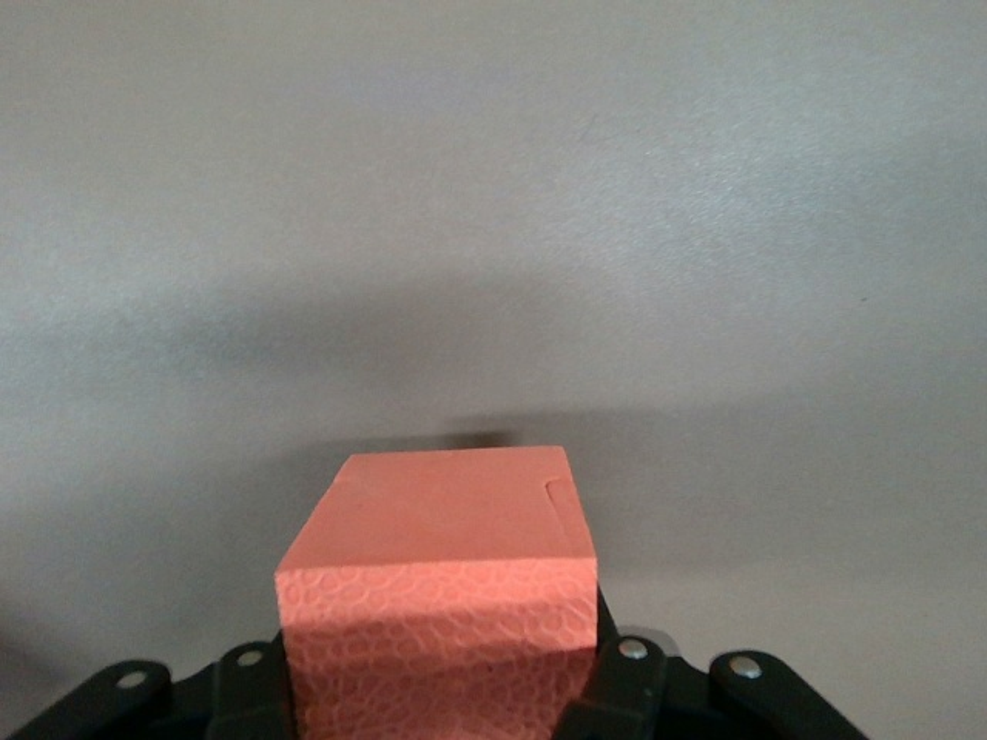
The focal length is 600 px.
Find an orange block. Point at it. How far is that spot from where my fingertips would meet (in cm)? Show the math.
Where the fingertips would meet: at (458, 589), depth: about 16.4 cm
Orange block: at (437, 581), depth: about 10.7 cm
Ahead = object depth - fingertip depth = 10.7 - 16.4 = -5.7 cm
Right of the fingertips: about 0.0 cm
Down from the fingertips: about -2.2 cm
Total distance = sqrt(ahead^2 + right^2 + down^2) = sqrt((-5.7)^2 + 0.0^2 + (-2.2)^2) = 6.1 cm
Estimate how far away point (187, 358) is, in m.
0.20
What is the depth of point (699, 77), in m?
0.18
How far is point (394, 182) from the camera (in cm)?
18.8
